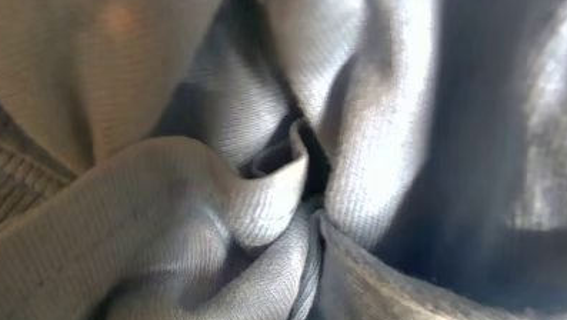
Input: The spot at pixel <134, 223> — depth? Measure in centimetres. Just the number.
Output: 6.9
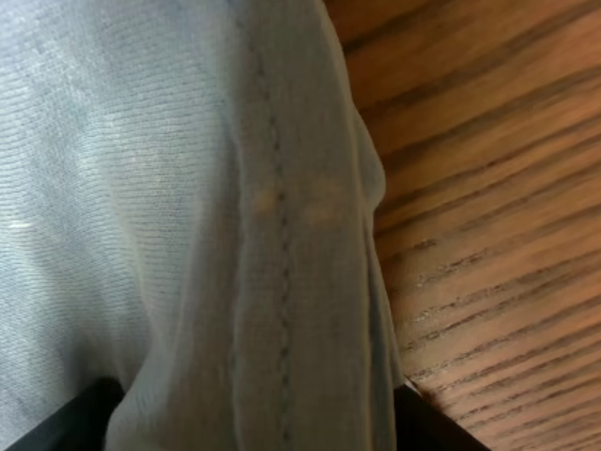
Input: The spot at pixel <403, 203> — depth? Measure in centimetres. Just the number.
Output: 8.3
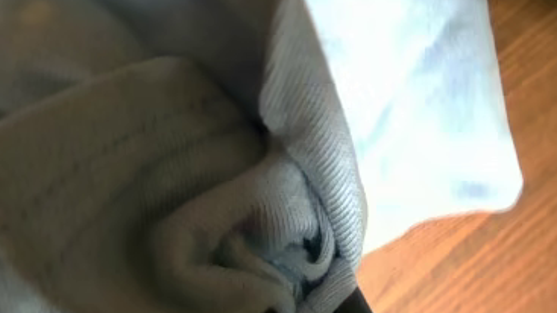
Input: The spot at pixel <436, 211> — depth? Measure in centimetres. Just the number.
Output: 22.3
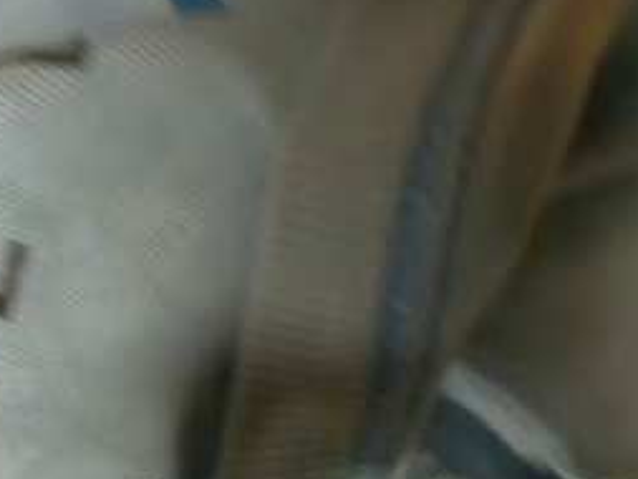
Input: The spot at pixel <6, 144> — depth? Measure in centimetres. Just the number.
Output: 8.8
